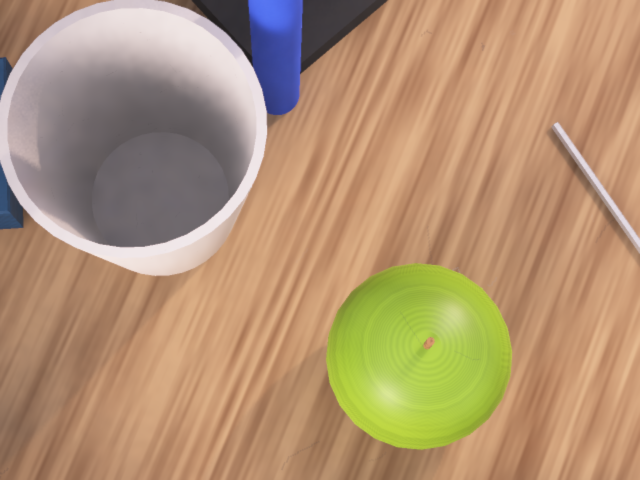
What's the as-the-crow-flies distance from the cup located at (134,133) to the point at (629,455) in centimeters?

20.7 cm

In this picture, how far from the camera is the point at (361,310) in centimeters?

43.6 cm

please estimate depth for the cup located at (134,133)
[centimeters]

48.7 cm

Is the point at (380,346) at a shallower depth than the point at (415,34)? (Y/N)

Y

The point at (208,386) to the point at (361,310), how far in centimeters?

7.2 cm

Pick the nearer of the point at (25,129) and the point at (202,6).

The point at (25,129)

